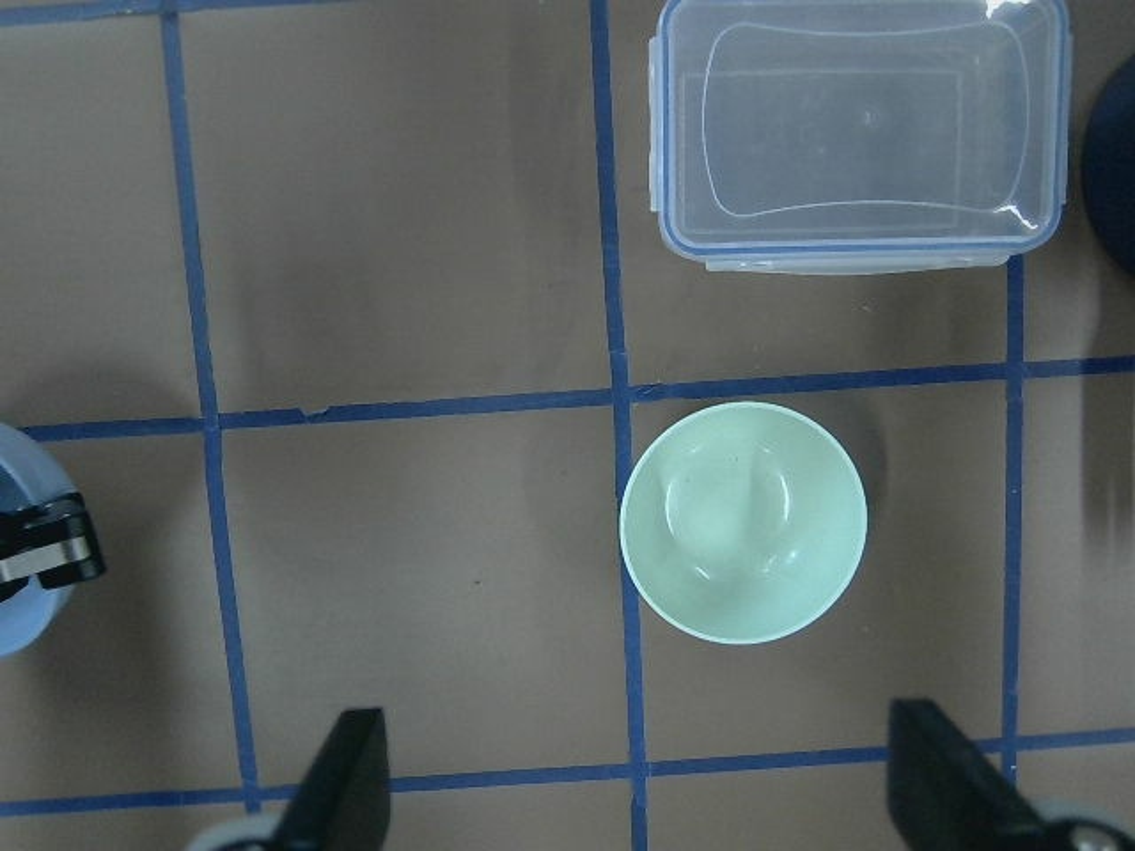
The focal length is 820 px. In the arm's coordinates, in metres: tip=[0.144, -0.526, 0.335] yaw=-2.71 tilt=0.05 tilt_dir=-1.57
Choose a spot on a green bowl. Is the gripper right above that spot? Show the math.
Green bowl: at (742, 522)
Going straight down, the gripper lands at: (585, 489)
Offset right in the image ≈ 0.093 m
Offset up in the image ≈ -0.021 m
Image right, in the arm's axes = (cos(yaw), sin(yaw)) = (cos(-2.71), sin(-2.71)) = (-0.908, -0.418)
Image up, in the arm's axes = (-sin(yaw), cos(yaw)) = (0.418, -0.908)
Move = offset right × image right + offset up × image up = 0.093 × (-0.908, -0.418) + (-0.021) × (0.418, -0.908) = (-0.093, -0.020) m
Target = tip + move = (0.144, -0.526) + (-0.093, -0.020) = (0.051, -0.546) m
Length of the move = √((-0.093)² + (-0.020)²) = 0.095 m
Lined up (within 0.02 m)? 0.095 ≥ 0.02, so no
